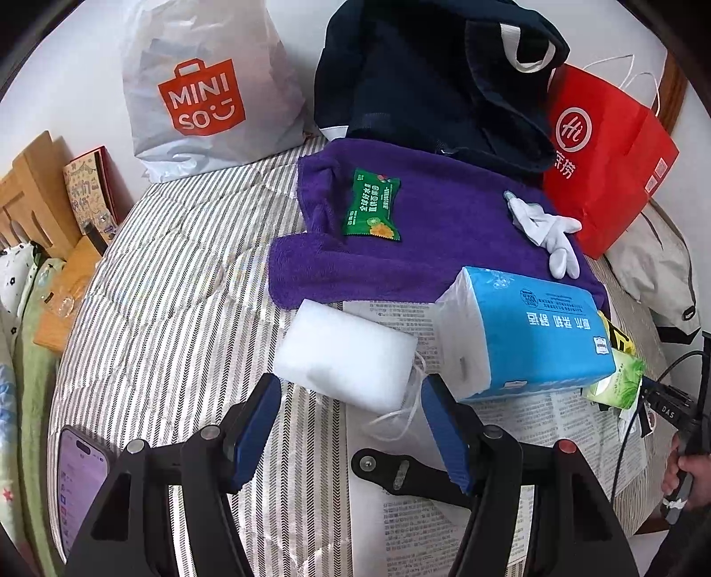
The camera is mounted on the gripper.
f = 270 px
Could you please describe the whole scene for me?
Assorted items are spread over a striped padded surface, including a purple cloth, a white block, a blue package and some printed paper. Several bags stand along the back near the wall, and a phone lies at the left. Black gripper parts reach in from the bottom edge.
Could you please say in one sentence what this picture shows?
It shows a view over a gripper of household items and bags arranged on a striped padded surface.
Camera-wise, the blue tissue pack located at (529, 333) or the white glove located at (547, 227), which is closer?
the blue tissue pack
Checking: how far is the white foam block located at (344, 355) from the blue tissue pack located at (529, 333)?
approximately 4.7 inches
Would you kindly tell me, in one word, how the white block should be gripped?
Gently
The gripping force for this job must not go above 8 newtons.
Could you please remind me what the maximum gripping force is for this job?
The maximum gripping force is 8 newtons.
